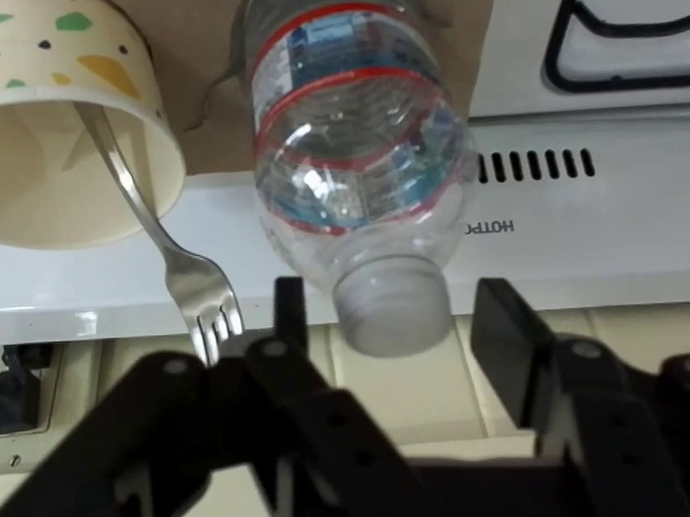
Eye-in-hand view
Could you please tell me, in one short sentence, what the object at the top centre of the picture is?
It is a clear bottle with a pale cap.
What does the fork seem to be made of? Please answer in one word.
Metal
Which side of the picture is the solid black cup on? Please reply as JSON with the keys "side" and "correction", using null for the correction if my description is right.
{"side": "left", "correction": "The cup is cream with coloured patches, not solid black."}
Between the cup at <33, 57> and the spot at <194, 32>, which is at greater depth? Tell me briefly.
The spot at <194, 32>, it's more distant.
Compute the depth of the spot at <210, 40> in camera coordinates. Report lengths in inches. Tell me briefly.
It's 8.9 inches away.
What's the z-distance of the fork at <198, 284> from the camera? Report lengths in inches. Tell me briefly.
Roughly 9.4 inches.
